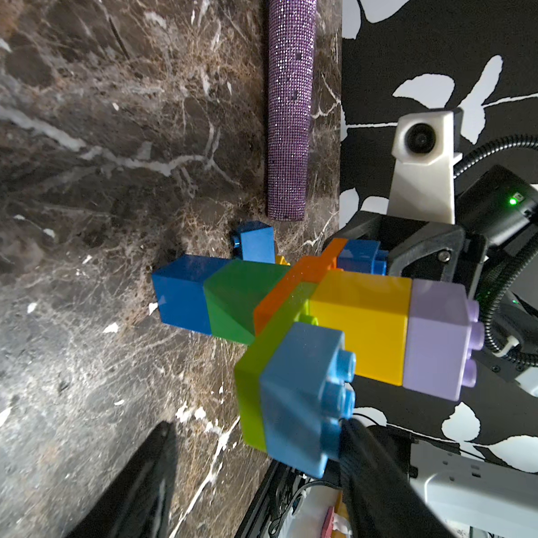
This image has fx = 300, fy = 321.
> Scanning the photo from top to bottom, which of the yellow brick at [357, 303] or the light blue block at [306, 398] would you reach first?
the yellow brick
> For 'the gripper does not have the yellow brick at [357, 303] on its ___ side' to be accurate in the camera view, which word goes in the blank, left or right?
left
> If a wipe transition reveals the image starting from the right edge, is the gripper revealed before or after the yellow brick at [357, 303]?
after
